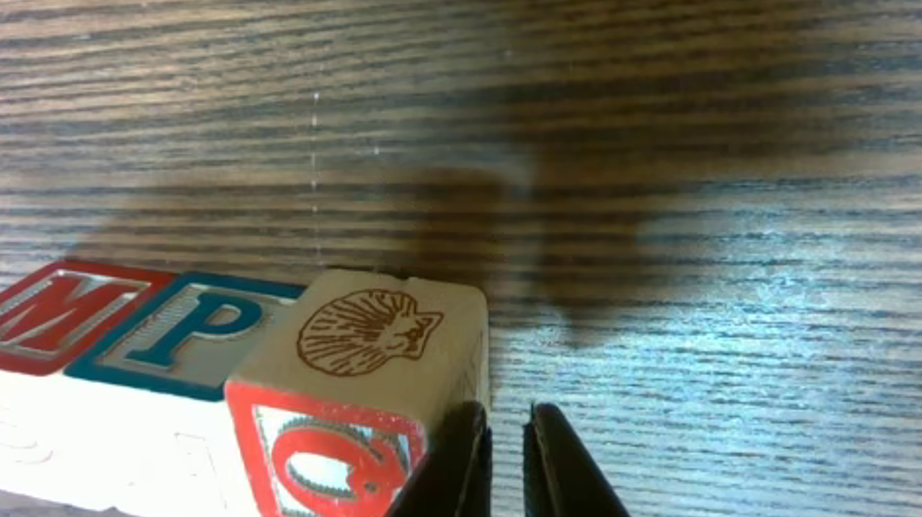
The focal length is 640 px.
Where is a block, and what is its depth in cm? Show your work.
Pixel: (356, 375)
Opposite edges: (255, 497), (454, 285)
Apparent span = √((454 - 255)² + (497 - 285)²) = 291 px
Physical span ≈ 4.4 cm
Depth = focal length × physical span / apparent span = 640 × 4.4 / 291 = 9.7 cm
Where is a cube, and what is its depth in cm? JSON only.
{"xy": [151, 371], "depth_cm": 9.7}
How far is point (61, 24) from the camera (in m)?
0.103
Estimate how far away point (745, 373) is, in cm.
10.1
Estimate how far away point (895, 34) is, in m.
0.075
